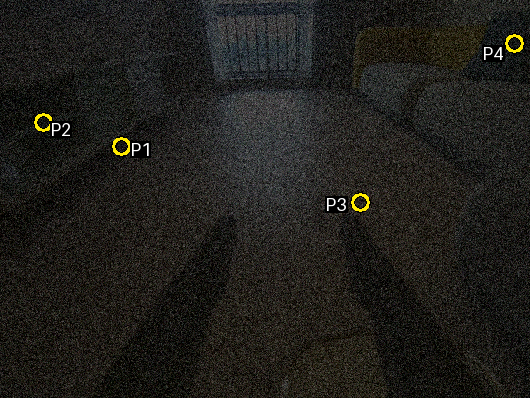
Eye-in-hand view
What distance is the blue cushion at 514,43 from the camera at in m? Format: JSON {"result_m": 1.24}
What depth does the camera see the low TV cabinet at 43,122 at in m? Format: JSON {"result_m": 1.08}
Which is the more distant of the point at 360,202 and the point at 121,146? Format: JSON {"result": "point at 121,146"}
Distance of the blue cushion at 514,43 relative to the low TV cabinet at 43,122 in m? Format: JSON {"result_m": 2.25}
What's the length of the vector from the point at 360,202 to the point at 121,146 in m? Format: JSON {"result_m": 1.53}
